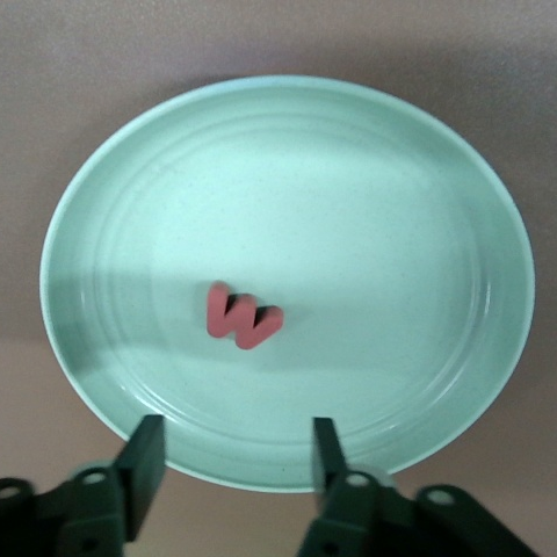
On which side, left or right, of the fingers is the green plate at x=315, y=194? right
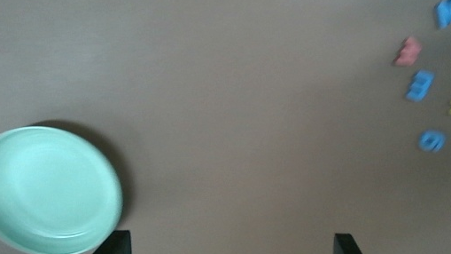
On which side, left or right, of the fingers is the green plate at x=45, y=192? left
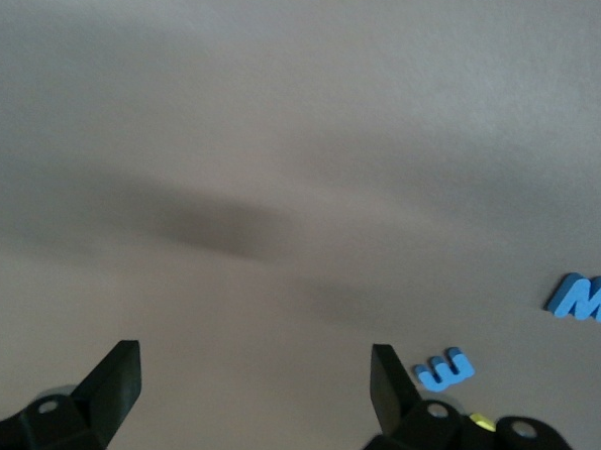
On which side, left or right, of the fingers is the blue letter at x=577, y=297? right
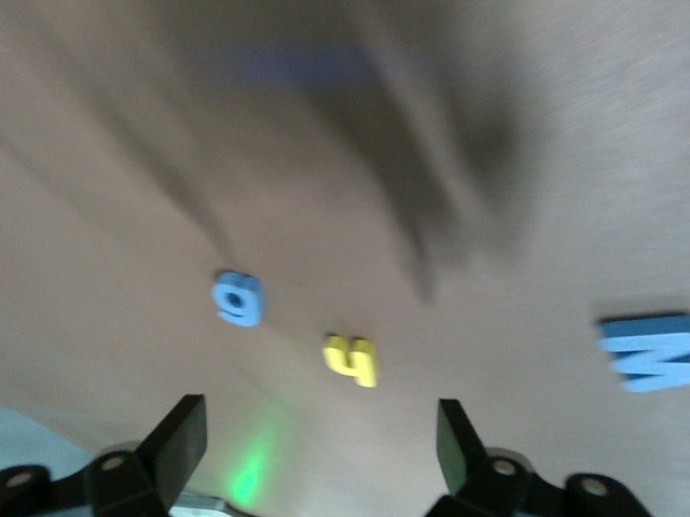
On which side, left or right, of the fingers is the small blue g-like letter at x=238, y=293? left
